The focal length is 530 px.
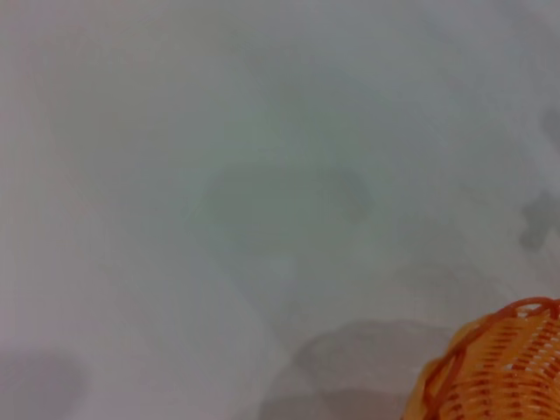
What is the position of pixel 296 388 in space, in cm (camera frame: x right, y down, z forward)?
(1.1, 8.7, 26.5)

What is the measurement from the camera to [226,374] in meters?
0.256

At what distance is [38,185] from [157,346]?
10.0 cm

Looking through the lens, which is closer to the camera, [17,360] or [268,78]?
[17,360]

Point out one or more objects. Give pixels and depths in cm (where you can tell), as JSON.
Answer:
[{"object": "table", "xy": [219, 175], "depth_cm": 31.2}, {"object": "basket", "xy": [498, 367]}]

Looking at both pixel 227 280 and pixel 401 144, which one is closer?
pixel 227 280

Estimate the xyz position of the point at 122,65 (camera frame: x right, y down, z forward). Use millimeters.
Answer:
(-92, -89, 326)

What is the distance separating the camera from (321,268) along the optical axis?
0.307 meters

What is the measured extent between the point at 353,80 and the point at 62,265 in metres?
0.251

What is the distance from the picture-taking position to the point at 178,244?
0.917ft

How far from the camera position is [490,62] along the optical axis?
1.587ft

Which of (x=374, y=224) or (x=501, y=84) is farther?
(x=501, y=84)

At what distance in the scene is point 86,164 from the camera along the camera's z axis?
283 mm

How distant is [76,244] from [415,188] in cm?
22.4

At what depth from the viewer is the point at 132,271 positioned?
0.263m

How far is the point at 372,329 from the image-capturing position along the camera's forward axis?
299mm

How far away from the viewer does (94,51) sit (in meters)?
0.323

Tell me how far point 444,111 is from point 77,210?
29.1cm
